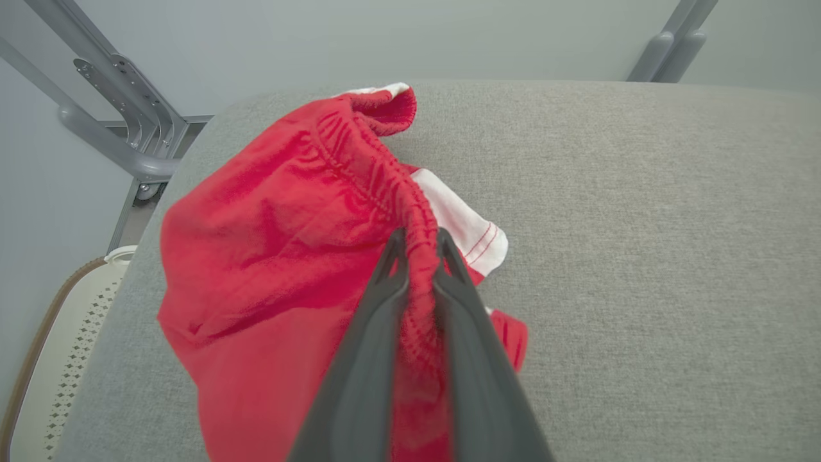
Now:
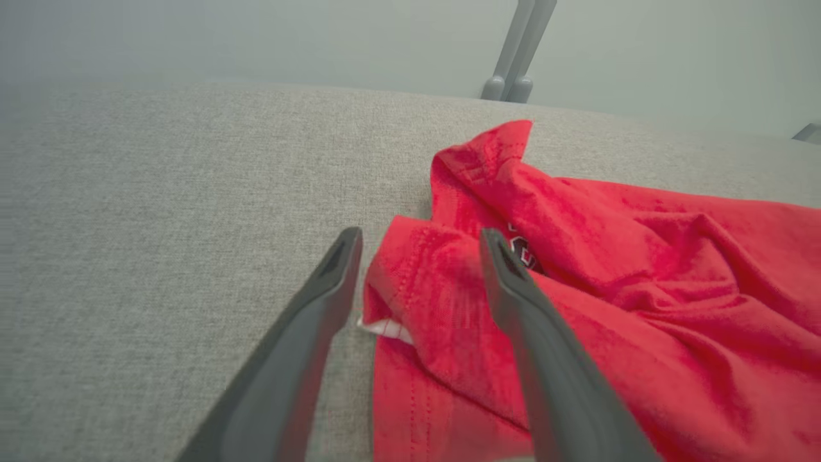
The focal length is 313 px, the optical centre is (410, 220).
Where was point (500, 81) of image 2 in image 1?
[669, 36]
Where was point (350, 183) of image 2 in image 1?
[634, 208]
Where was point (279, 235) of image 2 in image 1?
[596, 262]
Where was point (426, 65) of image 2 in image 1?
[587, 25]
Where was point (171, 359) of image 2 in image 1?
[558, 367]
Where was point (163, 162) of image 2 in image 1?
[467, 189]
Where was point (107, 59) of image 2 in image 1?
[280, 48]
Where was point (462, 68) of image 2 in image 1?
[627, 25]
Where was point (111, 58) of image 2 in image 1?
[284, 46]
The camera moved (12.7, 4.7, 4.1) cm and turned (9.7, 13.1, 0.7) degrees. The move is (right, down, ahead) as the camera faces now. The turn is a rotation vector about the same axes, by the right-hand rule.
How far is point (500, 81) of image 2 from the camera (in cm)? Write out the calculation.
In image 1: (669, 36)
Lens distortion: too large to triangulate
Depth by eye: about 57.8 cm
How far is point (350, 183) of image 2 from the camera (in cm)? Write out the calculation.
In image 1: (634, 208)
Lens distortion: small
Without the rotation = (634, 208) rotated by (-9.7, -13.1, -0.7) degrees = (541, 258)
Disparity in x = 541 - 350 = 191 px
Pixels from centre = 541 - 410 = 131 px
Depth = (focal length * move right - pixels from centre * move ahead) / disparity = (313 * 12.7 - 131 * 4.1) / 191 = (3975.1 - 537.1) / 191 = 3438 / 191 = 18.0 cm
